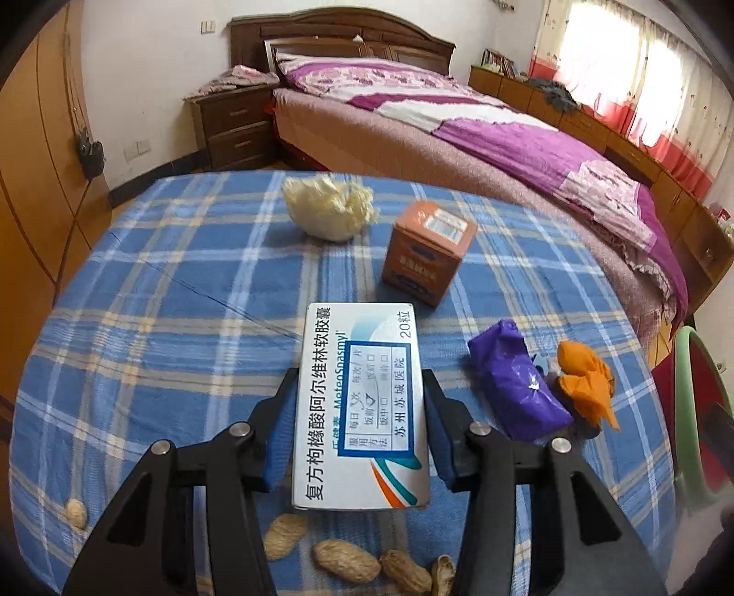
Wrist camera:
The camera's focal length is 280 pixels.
> Who's farther from the camera here, the purple bag or the blue checked cloth?
The blue checked cloth
> Measure the width of the orange carton from the image.
0.043 m
